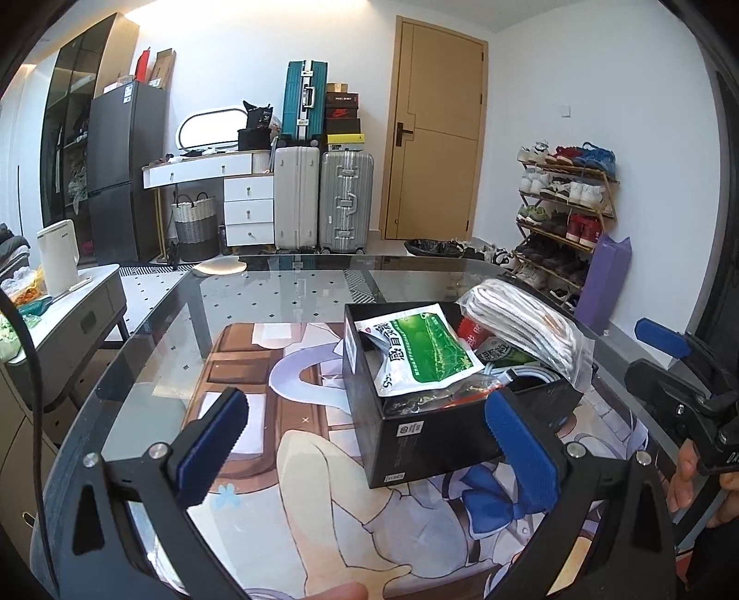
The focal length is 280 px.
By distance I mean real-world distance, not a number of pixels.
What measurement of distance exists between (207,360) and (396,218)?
2376mm

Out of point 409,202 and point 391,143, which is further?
point 409,202

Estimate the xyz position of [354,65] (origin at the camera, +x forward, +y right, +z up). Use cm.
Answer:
(168.3, -10.7, 196.1)

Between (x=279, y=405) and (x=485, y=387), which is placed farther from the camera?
(x=279, y=405)

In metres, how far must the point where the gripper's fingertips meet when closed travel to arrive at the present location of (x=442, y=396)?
0.054

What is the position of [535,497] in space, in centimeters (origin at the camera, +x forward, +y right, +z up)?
(6.1, 5.1, -5.9)

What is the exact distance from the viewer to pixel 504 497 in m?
0.146

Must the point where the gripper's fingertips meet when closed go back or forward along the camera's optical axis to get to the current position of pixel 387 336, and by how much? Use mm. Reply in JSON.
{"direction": "forward", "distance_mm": 54}

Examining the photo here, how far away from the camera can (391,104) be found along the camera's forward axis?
6.290 ft

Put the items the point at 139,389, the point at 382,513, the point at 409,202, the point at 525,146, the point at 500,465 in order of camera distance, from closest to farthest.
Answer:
the point at 382,513
the point at 500,465
the point at 139,389
the point at 525,146
the point at 409,202

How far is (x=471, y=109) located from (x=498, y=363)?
2731 mm

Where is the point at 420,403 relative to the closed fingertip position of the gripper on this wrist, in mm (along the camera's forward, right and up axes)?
(22, 30, -20)

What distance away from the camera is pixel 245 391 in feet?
0.730

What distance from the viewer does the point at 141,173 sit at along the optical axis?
1375mm

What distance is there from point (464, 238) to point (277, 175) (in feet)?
6.086

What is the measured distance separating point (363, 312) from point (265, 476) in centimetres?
14.3

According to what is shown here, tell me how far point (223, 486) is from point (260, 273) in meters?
0.402

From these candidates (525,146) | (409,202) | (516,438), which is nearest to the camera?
(516,438)

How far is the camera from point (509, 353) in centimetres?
20.6

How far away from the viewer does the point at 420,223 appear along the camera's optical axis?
2503 mm

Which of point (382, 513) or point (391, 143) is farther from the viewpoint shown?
point (391, 143)

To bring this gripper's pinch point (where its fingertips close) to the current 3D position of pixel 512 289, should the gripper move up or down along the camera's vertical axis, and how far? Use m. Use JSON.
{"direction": "up", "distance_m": 0.049}

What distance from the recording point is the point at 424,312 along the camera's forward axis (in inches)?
8.66

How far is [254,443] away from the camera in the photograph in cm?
17.7

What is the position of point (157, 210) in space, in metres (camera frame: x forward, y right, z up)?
(1.634, -1.609, 0.737)

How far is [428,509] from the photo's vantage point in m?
0.143

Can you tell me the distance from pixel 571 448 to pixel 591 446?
19.5 centimetres
